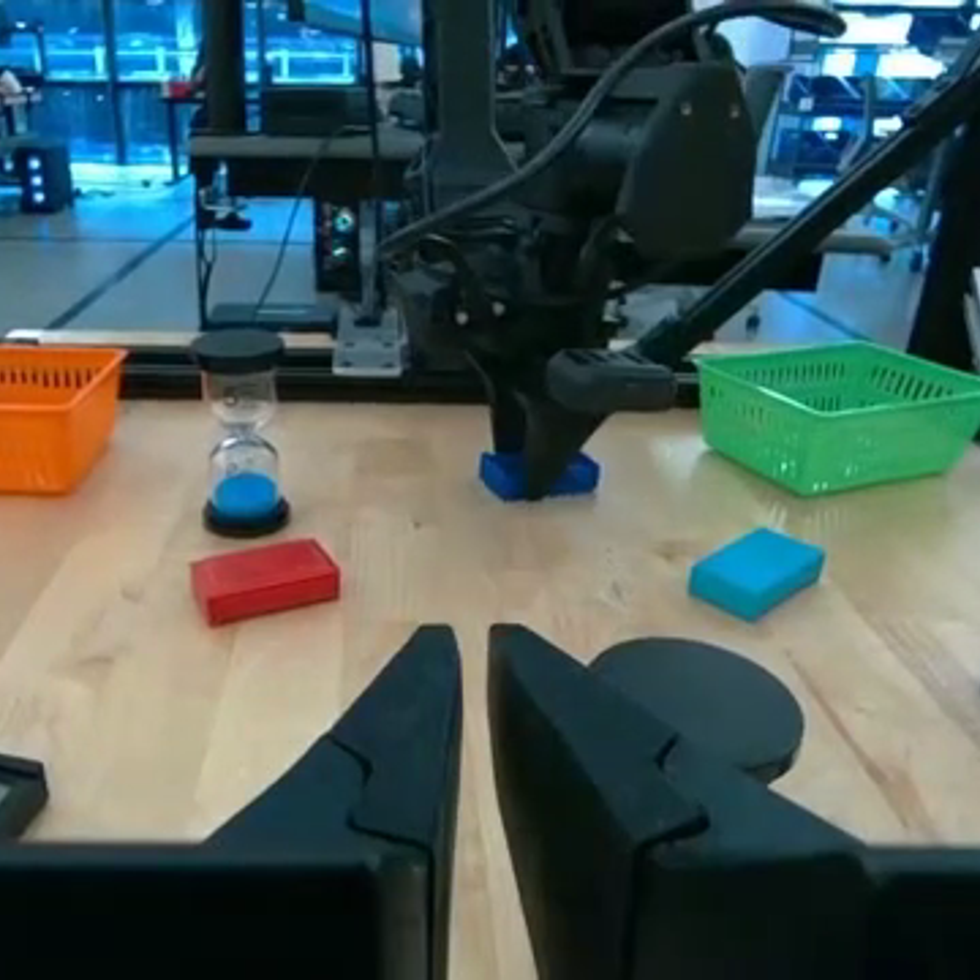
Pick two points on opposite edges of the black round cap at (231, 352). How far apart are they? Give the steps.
Actual size ≈ 4.2 cm
Opposite edges: (191, 352), (281, 352)
Size in pixels = 281 − 191 = 90 px
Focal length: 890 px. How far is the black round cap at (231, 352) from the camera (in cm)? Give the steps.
Depth = focal length × actual size / size in pixels = 890 × 4.2 / 90 = 41.5 cm
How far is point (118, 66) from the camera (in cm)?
418.1
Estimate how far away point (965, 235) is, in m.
0.593
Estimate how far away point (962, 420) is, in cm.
52.7
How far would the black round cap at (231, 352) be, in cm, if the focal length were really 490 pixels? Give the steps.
Depth = focal length × actual size / size in pixels = 490 × 4.2 / 90 = 22.9 cm
